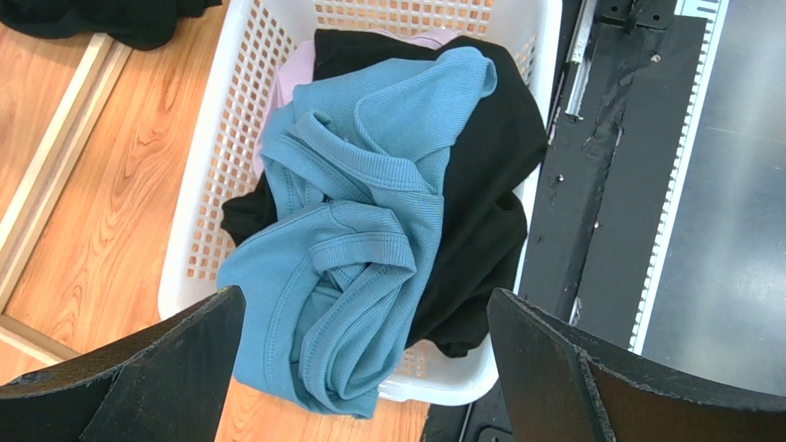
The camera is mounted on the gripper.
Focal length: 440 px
Operator: How far away along the pointing direction is the blue ribbed garment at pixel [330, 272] from the gripper fingertips? (Unit: cm)
Robot: 9.6
Operator: How far away along the pointing direction is the white perforated plastic basket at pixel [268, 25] from the gripper fingertips? (Unit: cm)
Robot: 32.7
Operator: How far do I shift left or right to line up with the blue ribbed garment? (Unit: cm)
Robot: 2.6 to the left
Operator: Please say if the white perforated plastic basket is on the left or right of the tool.
Robot: left
